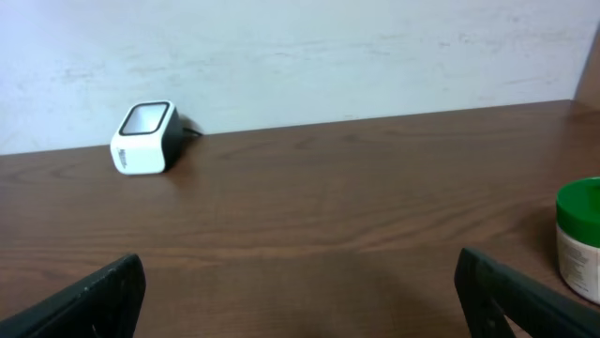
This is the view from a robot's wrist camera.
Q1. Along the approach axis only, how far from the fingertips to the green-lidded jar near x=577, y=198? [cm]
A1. Close to 14.0 centimeters.

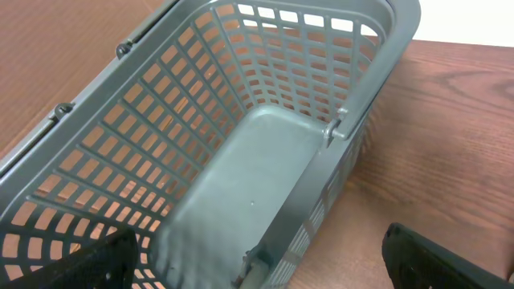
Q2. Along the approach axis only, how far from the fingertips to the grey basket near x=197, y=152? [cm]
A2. Close to 34.0 centimeters.

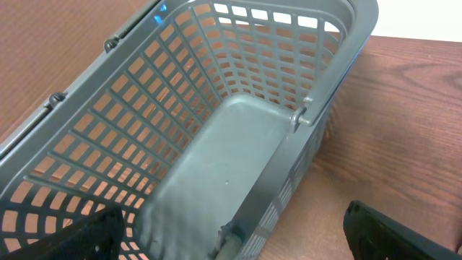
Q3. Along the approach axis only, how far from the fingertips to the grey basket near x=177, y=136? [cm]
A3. Close to 34.2 centimeters.

